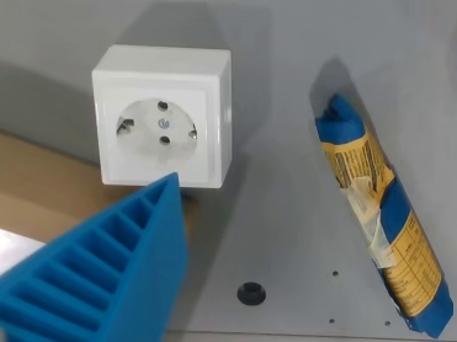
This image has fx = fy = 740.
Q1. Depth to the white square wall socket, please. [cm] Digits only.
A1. 38.2

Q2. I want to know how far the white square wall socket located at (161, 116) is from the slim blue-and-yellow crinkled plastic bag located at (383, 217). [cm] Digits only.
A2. 13.1

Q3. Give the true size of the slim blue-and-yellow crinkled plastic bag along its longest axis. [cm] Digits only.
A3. 15.5

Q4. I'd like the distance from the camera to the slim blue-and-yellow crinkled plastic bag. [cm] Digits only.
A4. 41.2

